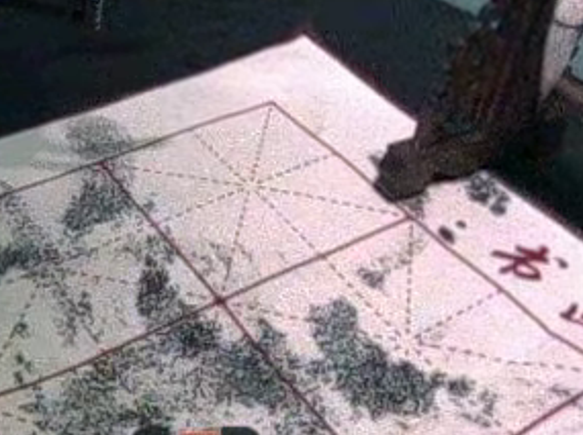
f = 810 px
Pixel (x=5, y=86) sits 40 cm from the camera.
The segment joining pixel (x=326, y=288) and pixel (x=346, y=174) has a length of 7 cm.
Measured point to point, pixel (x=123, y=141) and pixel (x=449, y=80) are 15 cm apart.
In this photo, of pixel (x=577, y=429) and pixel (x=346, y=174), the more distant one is pixel (x=346, y=174).
